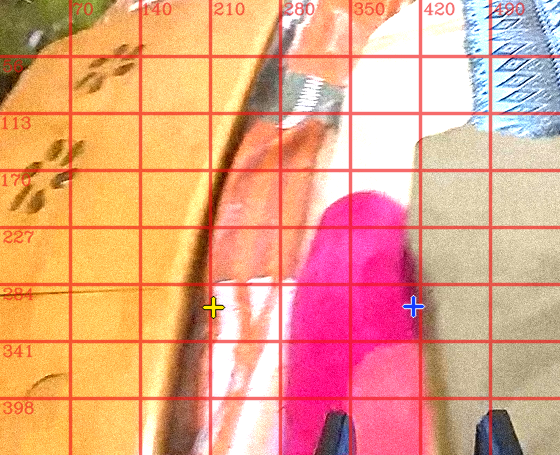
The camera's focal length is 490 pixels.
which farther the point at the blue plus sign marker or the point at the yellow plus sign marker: The point at the yellow plus sign marker.
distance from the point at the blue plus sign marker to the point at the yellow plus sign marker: 15 centimeters.
